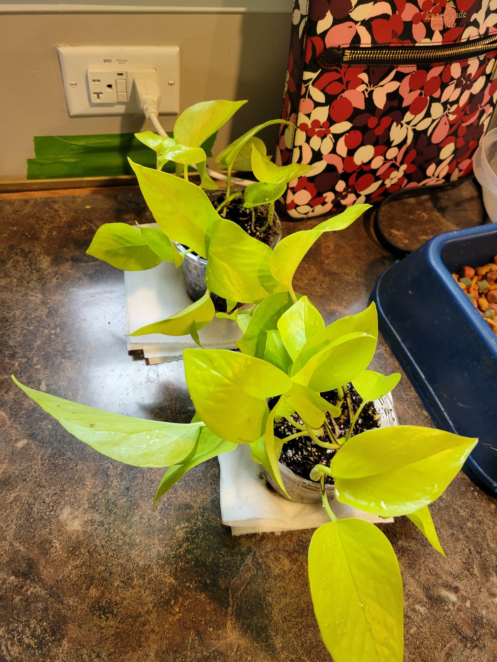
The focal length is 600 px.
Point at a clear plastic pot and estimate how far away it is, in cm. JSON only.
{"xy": [312, 487], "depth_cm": 40.9}
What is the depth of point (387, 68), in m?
0.544
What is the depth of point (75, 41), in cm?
54.0
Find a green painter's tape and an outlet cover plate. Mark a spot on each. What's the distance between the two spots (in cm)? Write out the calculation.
Green painter's tape: pixel (92, 155), depth ≈ 62.0 cm
Outlet cover plate: pixel (118, 61), depth ≈ 55.8 cm
Difference across the image ≈ 8.0 cm
Depth difference = 62.0 - 55.8 = 6.2 cm
Distance = √(difference across the image² + depth difference²) = √(8.0² + 6.2²) = 10.1 cm
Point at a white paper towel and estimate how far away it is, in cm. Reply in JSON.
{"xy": [266, 502], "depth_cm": 45.1}
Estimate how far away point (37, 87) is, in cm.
55.8
